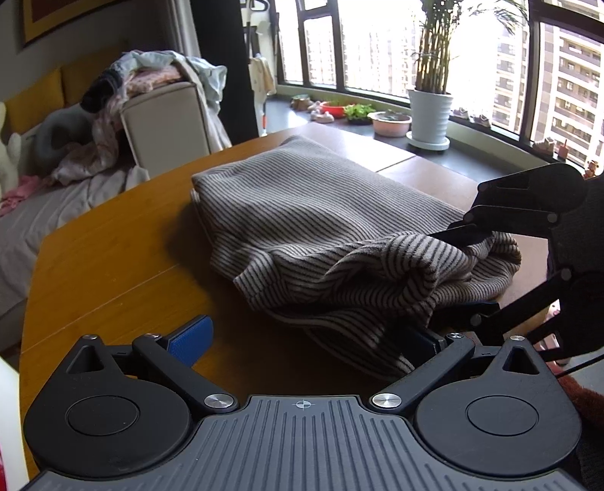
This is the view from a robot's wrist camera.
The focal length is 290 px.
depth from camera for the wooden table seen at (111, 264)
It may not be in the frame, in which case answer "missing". 27.3 centimeters
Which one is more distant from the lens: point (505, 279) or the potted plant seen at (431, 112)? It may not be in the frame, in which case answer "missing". the potted plant seen at (431, 112)
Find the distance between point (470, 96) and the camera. 160.0 centimeters
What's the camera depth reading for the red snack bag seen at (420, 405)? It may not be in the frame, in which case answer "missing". missing
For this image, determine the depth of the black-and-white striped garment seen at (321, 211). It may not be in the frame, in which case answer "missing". 22.0 centimeters
